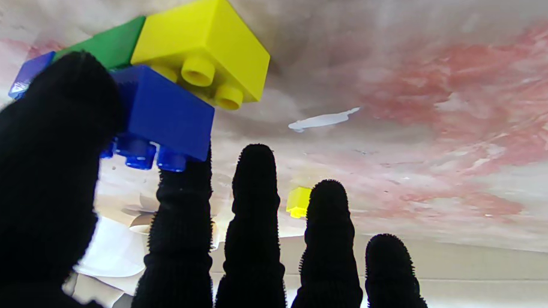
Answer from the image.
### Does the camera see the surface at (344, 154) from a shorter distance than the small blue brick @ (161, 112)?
No

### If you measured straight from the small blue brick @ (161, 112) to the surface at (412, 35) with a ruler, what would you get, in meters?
0.080

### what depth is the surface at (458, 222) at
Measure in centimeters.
32.4

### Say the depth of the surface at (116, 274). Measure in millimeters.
702

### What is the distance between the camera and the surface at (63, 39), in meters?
0.127

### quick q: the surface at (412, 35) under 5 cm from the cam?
No

